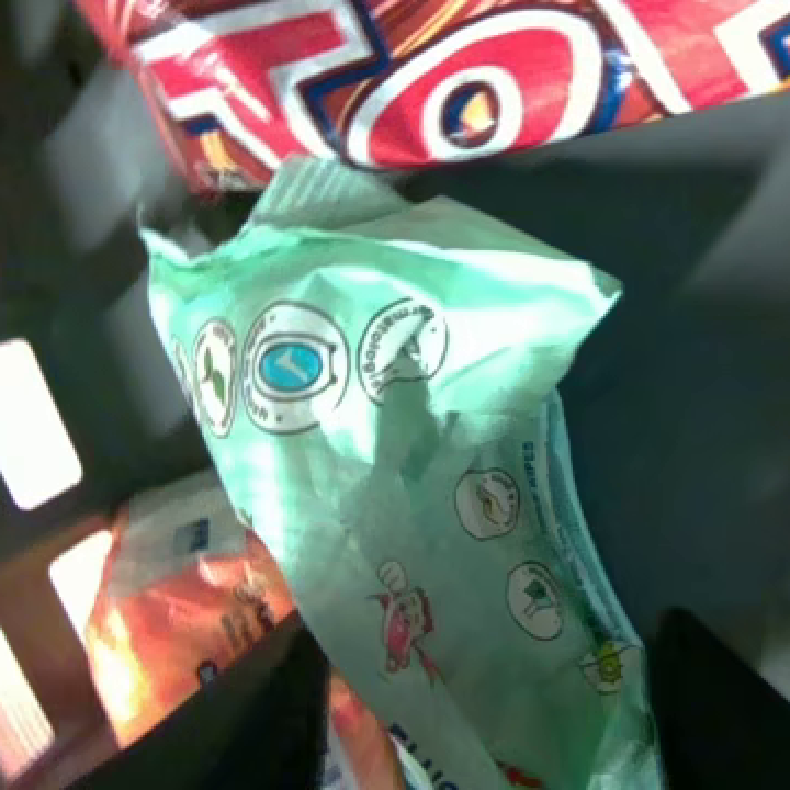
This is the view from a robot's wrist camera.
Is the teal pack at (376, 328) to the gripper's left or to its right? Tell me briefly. The lateral correction needed for the teal pack at (376, 328) is to the left.
